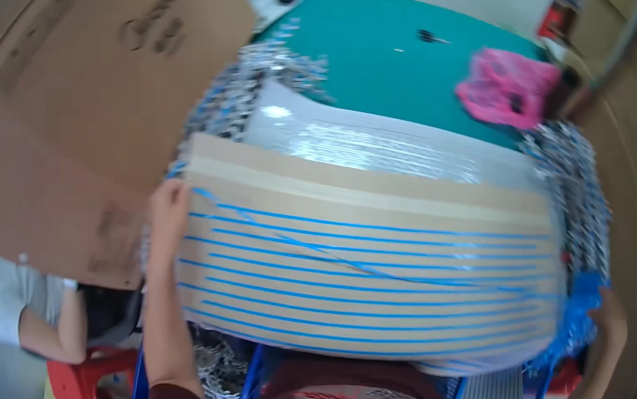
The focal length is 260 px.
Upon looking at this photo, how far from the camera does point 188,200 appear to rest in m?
0.41

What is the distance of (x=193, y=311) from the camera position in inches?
16.36

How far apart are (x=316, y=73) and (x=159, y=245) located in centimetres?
53.6

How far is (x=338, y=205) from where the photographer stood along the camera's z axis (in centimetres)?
51.1

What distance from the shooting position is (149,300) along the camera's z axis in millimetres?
297

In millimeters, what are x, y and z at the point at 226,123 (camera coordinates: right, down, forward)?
(-191, -156, 503)

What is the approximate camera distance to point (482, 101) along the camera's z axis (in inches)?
21.69

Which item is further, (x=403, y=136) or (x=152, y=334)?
(x=403, y=136)

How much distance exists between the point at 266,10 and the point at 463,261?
95.7 cm

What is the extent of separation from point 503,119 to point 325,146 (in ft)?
1.61

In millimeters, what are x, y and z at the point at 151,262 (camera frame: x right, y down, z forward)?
(-232, 92, 306)

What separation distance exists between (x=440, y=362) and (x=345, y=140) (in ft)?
1.64

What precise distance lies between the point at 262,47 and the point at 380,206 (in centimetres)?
45.8

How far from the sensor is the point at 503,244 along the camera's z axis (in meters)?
0.42

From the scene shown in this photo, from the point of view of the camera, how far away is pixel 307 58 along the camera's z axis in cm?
63.8

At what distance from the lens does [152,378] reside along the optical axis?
0.859 feet

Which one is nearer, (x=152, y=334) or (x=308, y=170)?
(x=152, y=334)

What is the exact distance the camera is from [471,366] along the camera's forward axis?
38.4 cm

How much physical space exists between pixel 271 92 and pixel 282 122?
0.08 m

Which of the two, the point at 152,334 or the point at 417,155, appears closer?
the point at 152,334

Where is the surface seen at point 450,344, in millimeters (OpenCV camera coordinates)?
(236, 263, 374)
